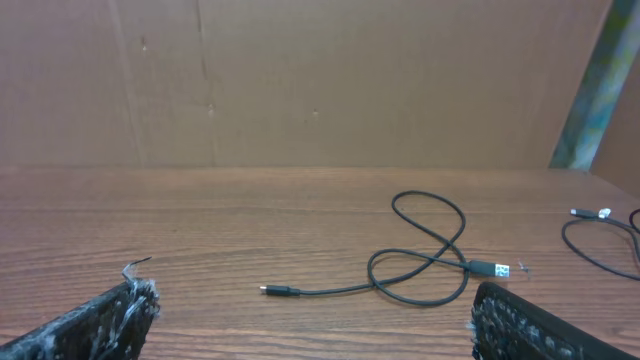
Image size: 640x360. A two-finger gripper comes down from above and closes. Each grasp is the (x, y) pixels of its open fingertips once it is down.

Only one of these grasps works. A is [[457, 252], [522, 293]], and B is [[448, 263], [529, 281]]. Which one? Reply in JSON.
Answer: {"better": "B", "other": "slips"}

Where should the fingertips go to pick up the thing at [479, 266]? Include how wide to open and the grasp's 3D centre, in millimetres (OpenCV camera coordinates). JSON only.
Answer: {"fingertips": [[450, 262], [527, 281]], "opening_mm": 80, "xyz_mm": [194, 106, 368]}

